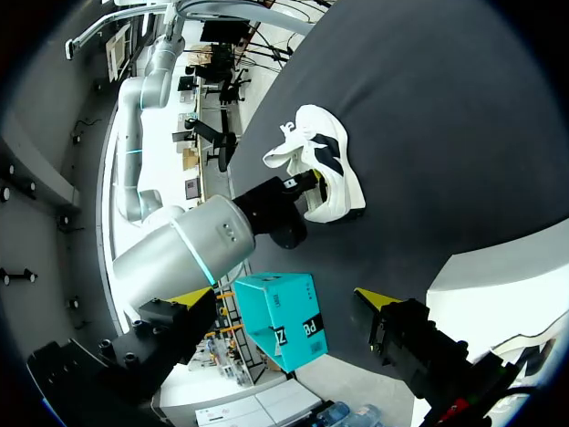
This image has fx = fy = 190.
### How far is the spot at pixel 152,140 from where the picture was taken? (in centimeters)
Roughly 298.7 cm.

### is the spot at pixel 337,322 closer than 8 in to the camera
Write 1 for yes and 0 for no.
0

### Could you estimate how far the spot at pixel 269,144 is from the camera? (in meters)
The spot at pixel 269,144 sits about 0.687 m away.

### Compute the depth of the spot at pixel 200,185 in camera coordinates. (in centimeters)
About 300.6 cm from the camera.

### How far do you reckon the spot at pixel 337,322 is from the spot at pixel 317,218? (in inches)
roughly 12.9 in

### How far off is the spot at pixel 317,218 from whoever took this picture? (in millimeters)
I'd estimate 351 mm.

